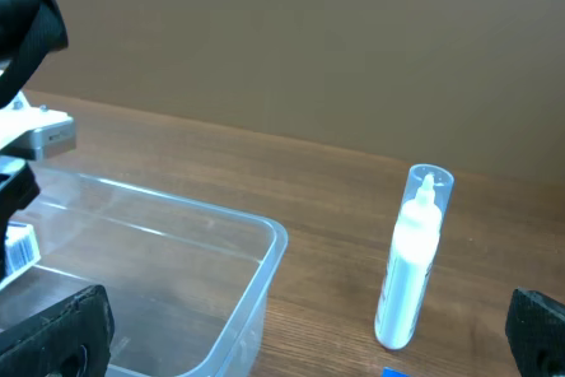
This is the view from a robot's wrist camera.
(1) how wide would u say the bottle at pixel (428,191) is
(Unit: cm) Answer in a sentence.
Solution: To grasp the bottle at pixel (428,191), the gripper must open about 2.7 centimeters.
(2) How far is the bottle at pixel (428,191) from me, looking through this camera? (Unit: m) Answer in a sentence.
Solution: The camera is separated from the bottle at pixel (428,191) by 0.270 meters.
